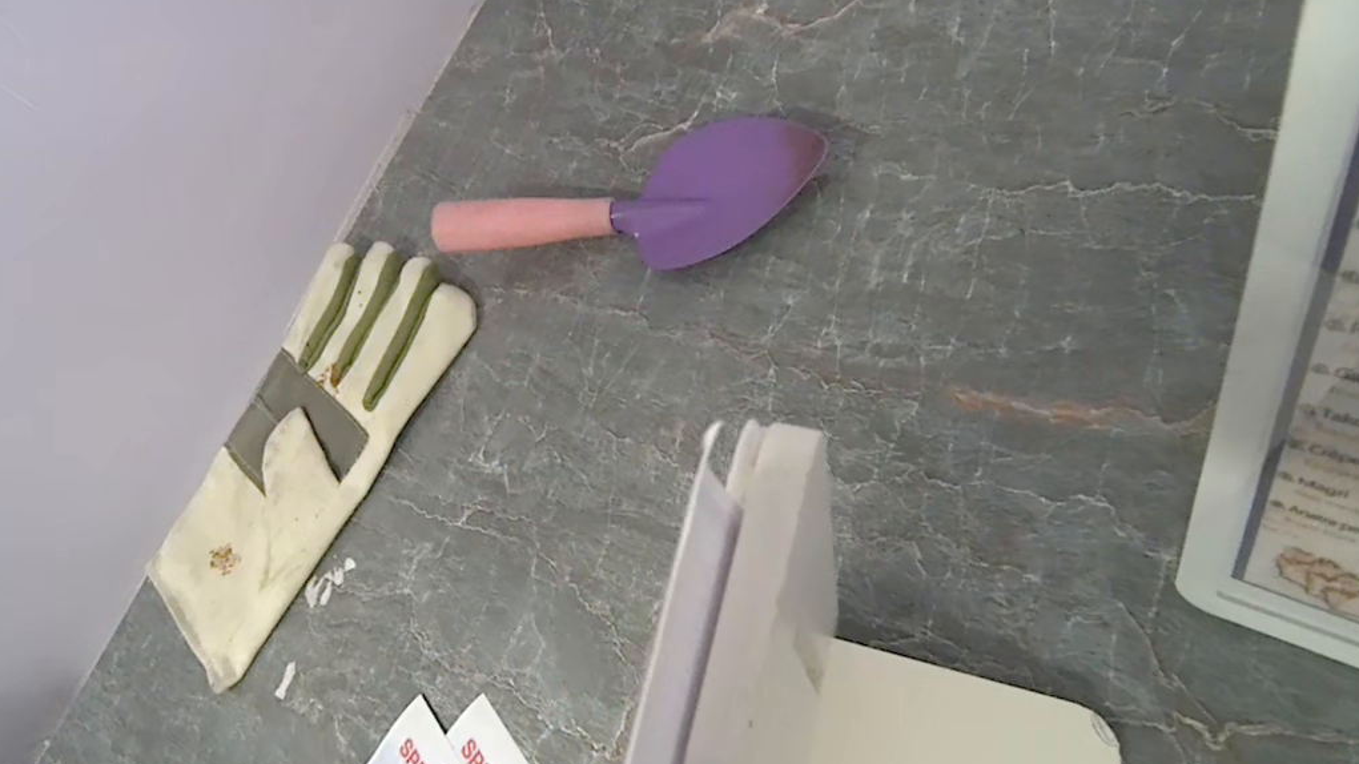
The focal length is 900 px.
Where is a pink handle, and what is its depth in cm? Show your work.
Location: (474, 225)
Endpoints: (431, 228), (611, 219)
Apparent size = sqrt((611 - 431)**2 + (228 - 219)**2) = 180 px
Real size ~ 9.9 cm
Depth = focal length * real size / apparent size = 900 * 9.9 / 180 = 49.5 cm
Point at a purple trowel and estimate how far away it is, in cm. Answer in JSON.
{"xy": [722, 181], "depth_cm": 42.2}
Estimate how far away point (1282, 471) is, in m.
0.218
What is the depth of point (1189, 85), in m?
0.329
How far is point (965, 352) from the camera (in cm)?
34.3
